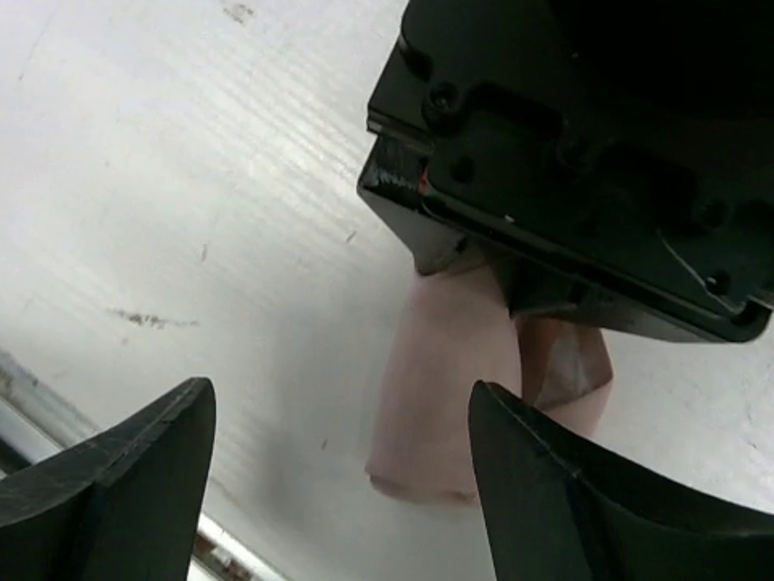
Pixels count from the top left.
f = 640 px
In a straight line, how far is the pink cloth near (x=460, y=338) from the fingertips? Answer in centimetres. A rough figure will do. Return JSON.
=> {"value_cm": 4}
